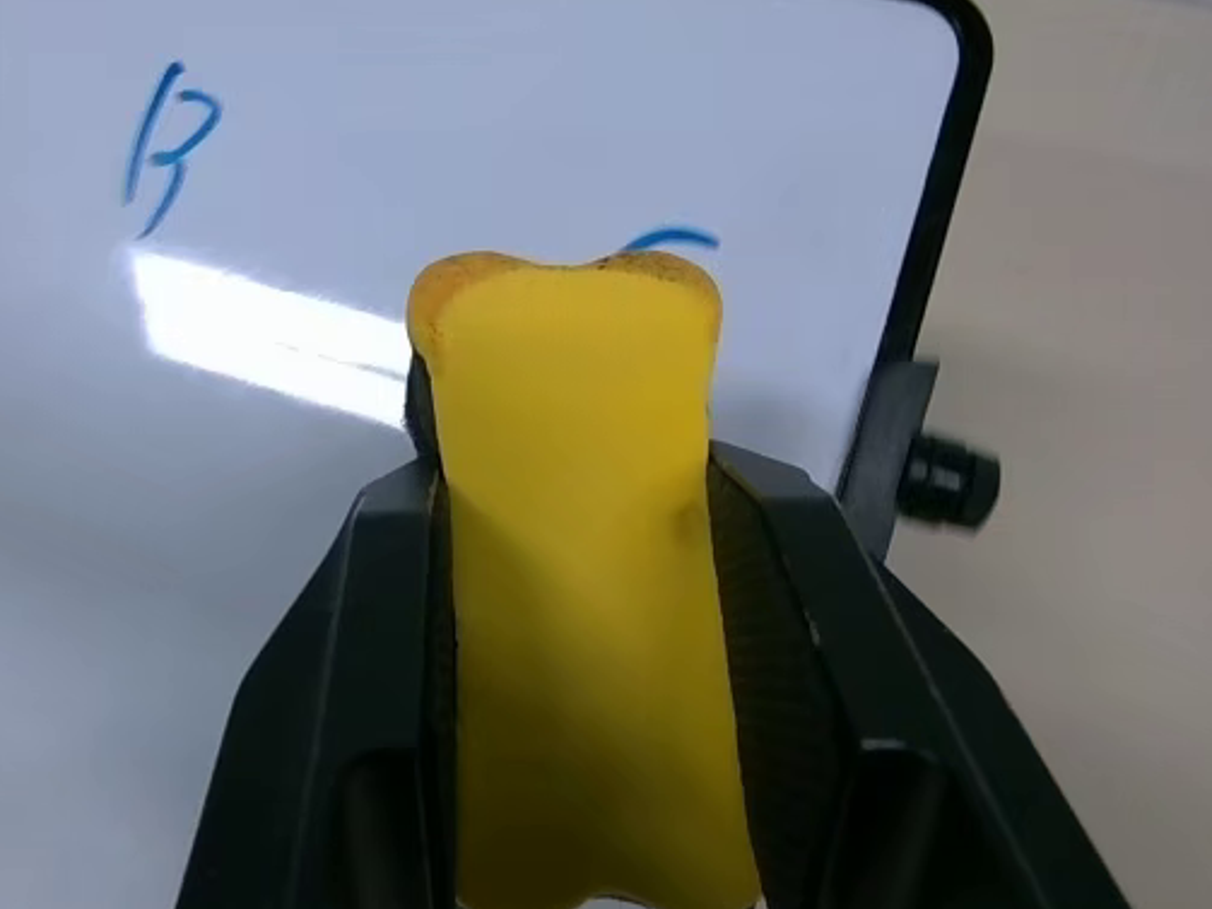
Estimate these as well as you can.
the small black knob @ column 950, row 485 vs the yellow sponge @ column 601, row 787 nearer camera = yellow sponge
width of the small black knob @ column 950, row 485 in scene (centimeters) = 1.3
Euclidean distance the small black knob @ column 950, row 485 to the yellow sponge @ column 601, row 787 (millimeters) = 71
